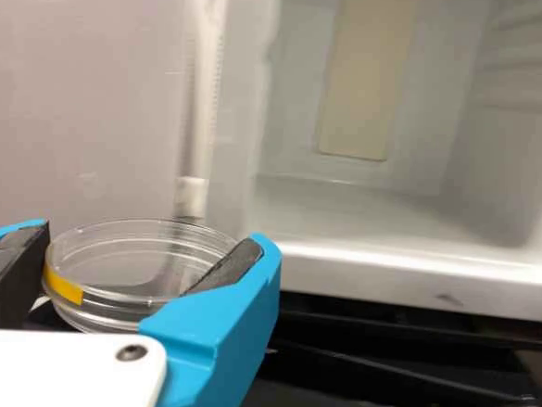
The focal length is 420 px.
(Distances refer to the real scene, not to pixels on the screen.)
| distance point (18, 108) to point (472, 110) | 0.475 m |
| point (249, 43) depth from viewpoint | 0.260 m |
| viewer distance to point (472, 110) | 0.508 m |
